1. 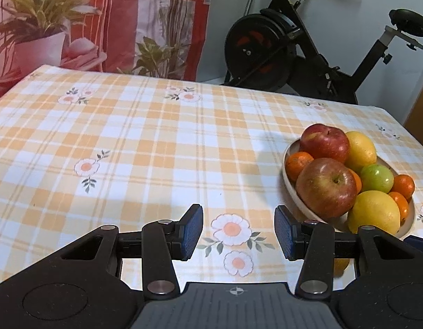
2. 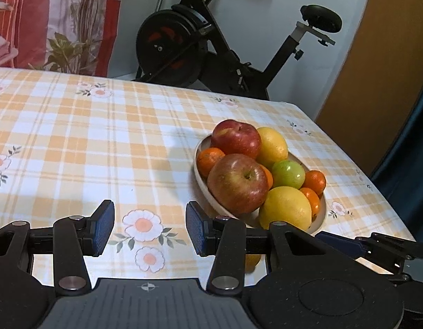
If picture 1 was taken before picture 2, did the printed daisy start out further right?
yes
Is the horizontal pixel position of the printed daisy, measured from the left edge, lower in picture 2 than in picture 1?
yes
